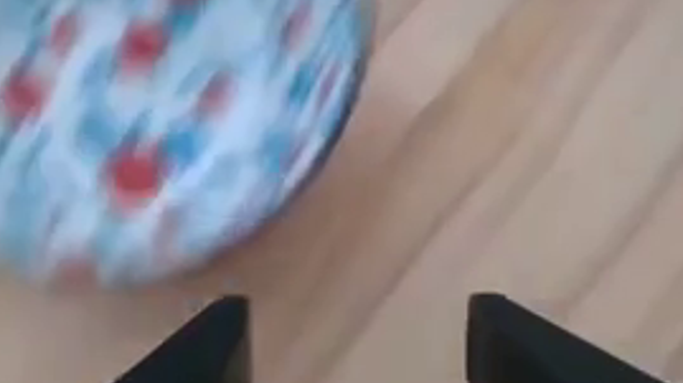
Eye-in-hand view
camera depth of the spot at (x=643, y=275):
22.2 cm.
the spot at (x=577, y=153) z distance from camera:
23.5 cm.
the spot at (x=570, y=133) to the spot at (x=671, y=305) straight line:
5.4 cm.
